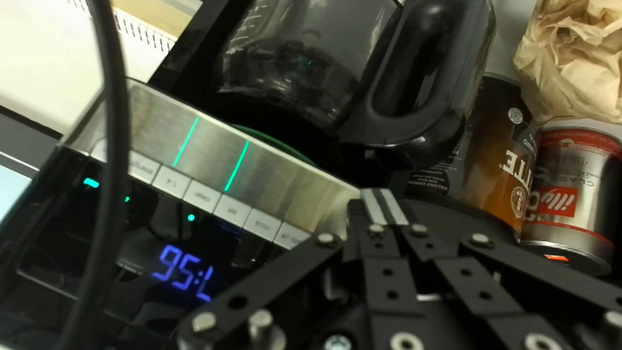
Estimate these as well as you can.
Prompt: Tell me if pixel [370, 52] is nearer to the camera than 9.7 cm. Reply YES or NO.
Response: NO

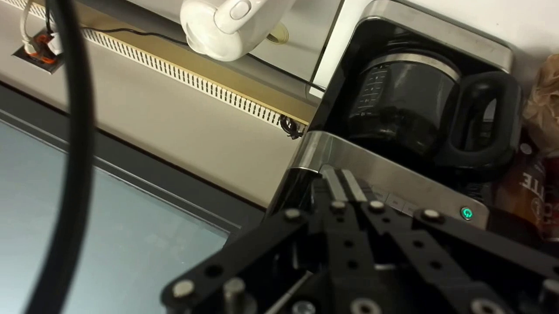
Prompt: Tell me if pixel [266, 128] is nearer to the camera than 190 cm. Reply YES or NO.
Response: YES

